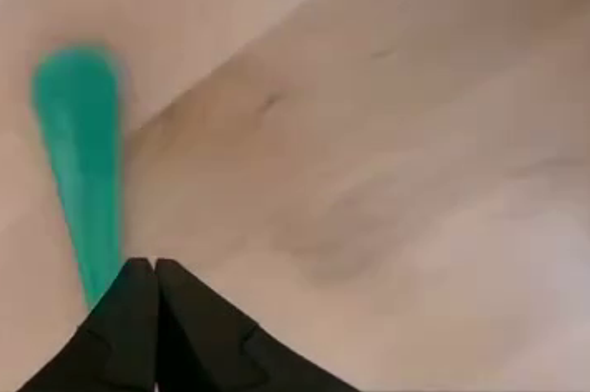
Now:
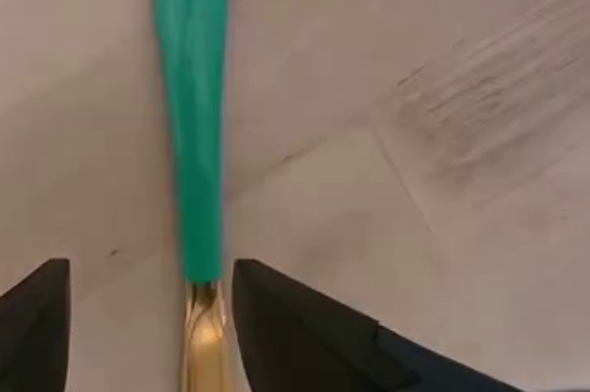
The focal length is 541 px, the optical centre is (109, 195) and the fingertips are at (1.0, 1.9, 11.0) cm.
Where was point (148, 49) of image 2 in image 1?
[54, 210]
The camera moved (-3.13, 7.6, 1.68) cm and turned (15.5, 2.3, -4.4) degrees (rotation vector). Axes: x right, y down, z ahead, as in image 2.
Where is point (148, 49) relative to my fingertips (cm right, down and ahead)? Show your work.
In image 1: (54, 210)
Lens distortion: small
With the camera's turn undone = (54, 210) rotated by (-15.5, -2.3, 4.4) degrees = (22, 356)
Disparity in y = 356 - 49 = 307 px
Pixels from centre = 356 - 195 = 161 px
Depth = (focal length * move down - pixels from centre * move ahead) / disparity = (541 * 7.6 - 161 * 1.68) / 307 = (4111.6 - 270.48) / 307 = 3841.12 / 307 = 12.5 cm
Right of the camera = (x - centre x) * depth / focal length = (148 - 109) * 12.5 / 541 = 0.9 cm
Down from the camera = (y - centre y) * depth / focal length = (49 - 195) * 12.5 / 541 = -3.4 cm
From the fingertips = (right, down, depth) - fingertips = (0.9, -3.4, 12.5) - (1.0, 1.9, 11.0) = (-0.1, -5.3, 1.5) cm
Between the fingers? no
